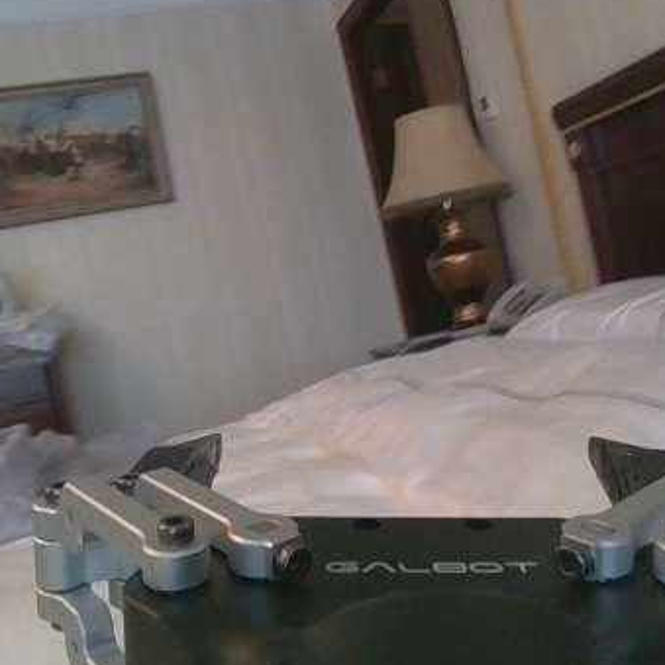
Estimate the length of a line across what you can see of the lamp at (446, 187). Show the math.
True size ≈ 57.5 cm
Edges: (433, 281), (459, 107)
Apparent size = sqrt((459 - 433)^2 + (281 - 107)^2) = 176 px
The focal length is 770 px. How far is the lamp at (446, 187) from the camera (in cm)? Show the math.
Depth = focal length * true size / apparent size = 770 * 57.5 / 176 = 251.6 cm
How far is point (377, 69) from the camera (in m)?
3.79
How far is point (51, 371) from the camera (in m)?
2.90
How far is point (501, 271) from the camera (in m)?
2.68
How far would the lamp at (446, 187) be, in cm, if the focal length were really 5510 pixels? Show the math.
Depth = focal length * true size / apparent size = 5510 * 57.5 / 176 = 1800.1 cm
